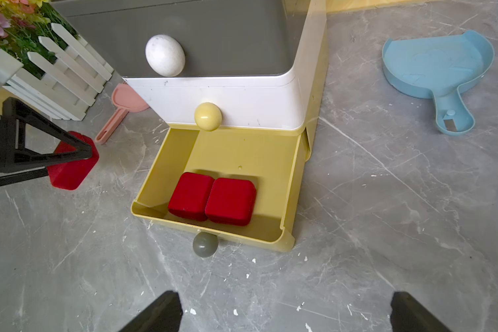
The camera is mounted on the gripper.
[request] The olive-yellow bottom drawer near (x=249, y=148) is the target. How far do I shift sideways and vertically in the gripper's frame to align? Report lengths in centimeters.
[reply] 5.0 cm to the left / 2.9 cm down
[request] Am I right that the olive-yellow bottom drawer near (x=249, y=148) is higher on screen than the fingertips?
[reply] yes
